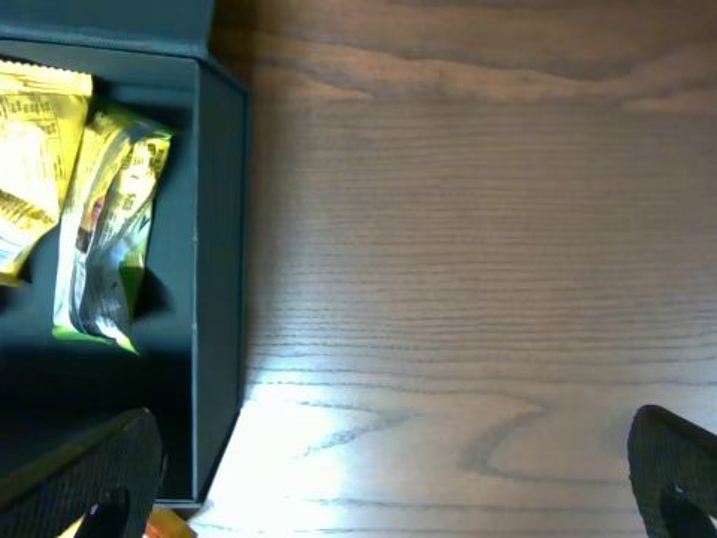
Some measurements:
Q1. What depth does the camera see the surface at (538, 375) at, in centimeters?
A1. 28.7 centimeters

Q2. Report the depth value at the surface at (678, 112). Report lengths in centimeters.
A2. 25.6 centimeters

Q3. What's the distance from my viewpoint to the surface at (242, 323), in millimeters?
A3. 270 millimeters

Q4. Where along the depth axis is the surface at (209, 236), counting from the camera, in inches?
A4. 7.9 inches

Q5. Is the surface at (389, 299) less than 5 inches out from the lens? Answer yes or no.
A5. no

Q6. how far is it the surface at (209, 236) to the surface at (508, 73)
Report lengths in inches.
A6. 6.8 inches

